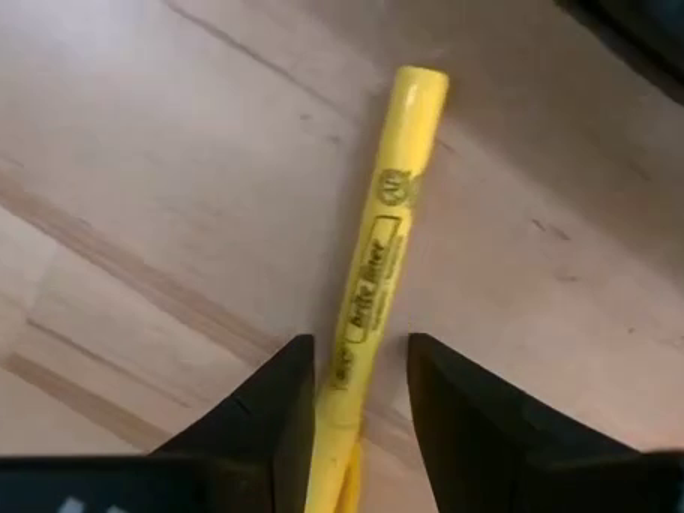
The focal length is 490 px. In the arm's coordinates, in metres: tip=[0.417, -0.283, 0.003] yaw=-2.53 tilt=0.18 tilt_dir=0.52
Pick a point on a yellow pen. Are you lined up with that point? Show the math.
Yellow pen: at (380, 257)
Where the gripper would land: (366, 352)
Gap right in the image ≈ 0.002 m
Gap up in the image ≈ 0.024 m
Image right, in the arm's axes = (cos(yaw), sin(yaw)) = (cos(-2.53), sin(-2.53)) = (-0.819, -0.574)
Image up, in the arm's axes = (-sin(yaw), cos(yaw)) = (0.574, -0.819)
Move = gap right * image right + gap up * image up = 0.002 * (-0.819, -0.574) + 0.024 * (0.574, -0.819) = (0.012, -0.021) m
New position = tip + move = (0.417, -0.283) + (0.012, -0.021) = (0.429, -0.304) m
Length of the move = sqrt(0.012^2 + (-0.021)^2) = 0.024 m
Lined up (within 0.02 m)? 0.024 >= 0.02, so no
